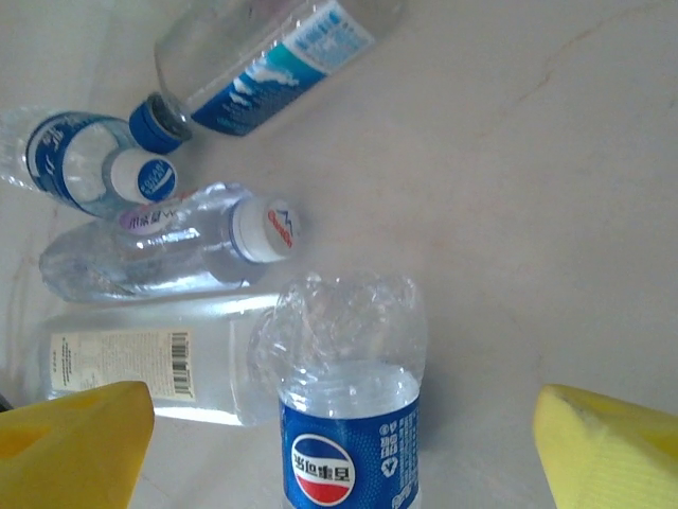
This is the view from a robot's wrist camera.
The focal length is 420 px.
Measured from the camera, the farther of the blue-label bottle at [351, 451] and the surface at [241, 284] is the surface at [241, 284].
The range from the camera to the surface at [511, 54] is 17.3 cm.
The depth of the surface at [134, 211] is 22.1 cm.
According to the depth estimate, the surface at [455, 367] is 18.1 cm from the camera.
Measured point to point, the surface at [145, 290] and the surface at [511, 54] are 20.9 cm apart.
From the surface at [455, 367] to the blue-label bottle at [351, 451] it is 6.3 cm.
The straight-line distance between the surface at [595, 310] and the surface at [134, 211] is 22.1 cm.
